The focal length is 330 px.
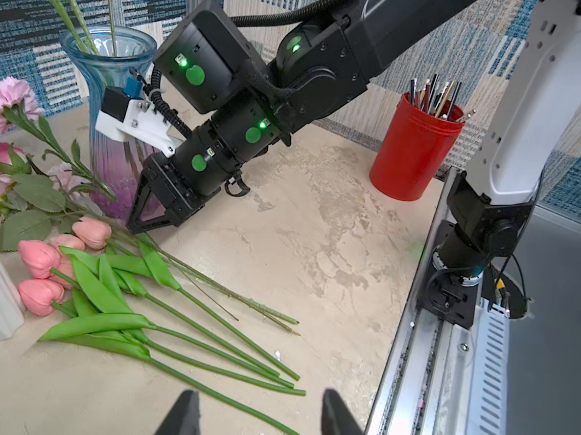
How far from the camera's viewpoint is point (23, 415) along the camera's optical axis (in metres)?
0.28

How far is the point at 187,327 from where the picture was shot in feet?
1.22

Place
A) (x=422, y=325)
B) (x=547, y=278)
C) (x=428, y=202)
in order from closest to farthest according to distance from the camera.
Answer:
(x=422, y=325), (x=547, y=278), (x=428, y=202)

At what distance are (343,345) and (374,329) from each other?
0.05 m

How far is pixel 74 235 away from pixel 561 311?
698 millimetres

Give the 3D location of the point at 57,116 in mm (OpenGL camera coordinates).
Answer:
(-468, 190, -620)

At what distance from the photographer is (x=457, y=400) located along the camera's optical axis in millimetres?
384

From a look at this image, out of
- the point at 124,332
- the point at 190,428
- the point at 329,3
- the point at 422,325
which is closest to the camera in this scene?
the point at 190,428

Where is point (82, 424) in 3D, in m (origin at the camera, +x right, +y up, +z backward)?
(-0.192, -0.179, -0.285)

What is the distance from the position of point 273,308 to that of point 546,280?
1.464 ft

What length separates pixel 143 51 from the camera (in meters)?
0.38

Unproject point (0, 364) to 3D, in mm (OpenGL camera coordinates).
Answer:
(-289, -138, -301)

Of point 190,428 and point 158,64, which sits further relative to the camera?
point 158,64

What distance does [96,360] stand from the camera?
12.78 inches

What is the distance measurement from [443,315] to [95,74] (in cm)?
50.2

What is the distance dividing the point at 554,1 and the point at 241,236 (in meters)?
0.41

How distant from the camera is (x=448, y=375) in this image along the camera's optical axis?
40.3 centimetres

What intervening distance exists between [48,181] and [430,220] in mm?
606

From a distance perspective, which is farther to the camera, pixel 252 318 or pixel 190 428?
pixel 252 318

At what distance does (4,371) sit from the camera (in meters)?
0.30

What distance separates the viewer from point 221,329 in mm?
380

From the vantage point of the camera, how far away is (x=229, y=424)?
0.31 metres
